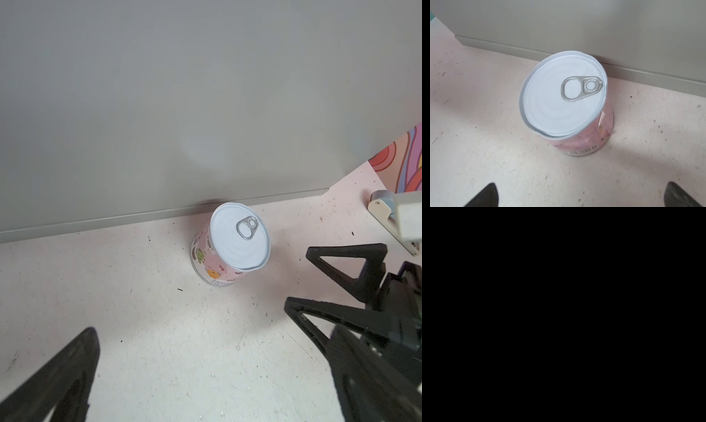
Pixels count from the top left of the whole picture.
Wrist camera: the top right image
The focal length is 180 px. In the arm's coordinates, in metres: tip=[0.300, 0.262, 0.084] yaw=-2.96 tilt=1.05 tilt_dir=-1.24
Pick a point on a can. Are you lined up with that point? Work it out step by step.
Can: at (567, 101)
Going straight down, the gripper lands at: (597, 198)
Error right in the image ~ -0.009 m
Error up in the image ~ 0.060 m
Image right, in the arm's axes = (cos(yaw), sin(yaw)) = (cos(-2.96), sin(-2.96)) = (-0.984, -0.181)
Image up, in the arm's axes = (-sin(yaw), cos(yaw)) = (0.181, -0.984)
Move = error right * image right + error up * image up = -0.009 * (-0.984, -0.181) + 0.060 * (0.181, -0.984) = (0.020, -0.057) m
New position = tip + move = (0.300, 0.262) + (0.020, -0.057) = (0.320, 0.205) m
Length of the move = sqrt(0.020**2 + (-0.057)**2) = 0.060 m
Lined up (within 0.02 m)? 0.060 >= 0.02, so no
